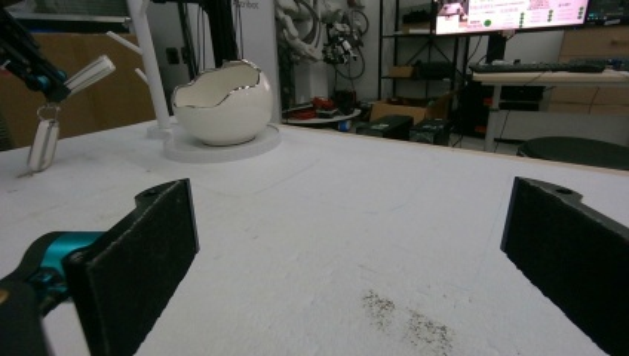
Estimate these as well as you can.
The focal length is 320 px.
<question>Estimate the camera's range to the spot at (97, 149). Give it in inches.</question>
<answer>Estimated at 19.7 in.</answer>
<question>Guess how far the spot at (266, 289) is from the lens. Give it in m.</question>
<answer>0.189 m or so.</answer>
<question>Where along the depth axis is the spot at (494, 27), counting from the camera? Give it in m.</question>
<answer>I'd estimate 1.449 m.</answer>
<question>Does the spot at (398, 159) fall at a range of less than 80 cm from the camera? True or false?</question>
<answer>True</answer>
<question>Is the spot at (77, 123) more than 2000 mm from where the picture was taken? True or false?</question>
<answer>False</answer>
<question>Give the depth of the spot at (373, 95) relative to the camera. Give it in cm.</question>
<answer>About 312.9 cm.</answer>
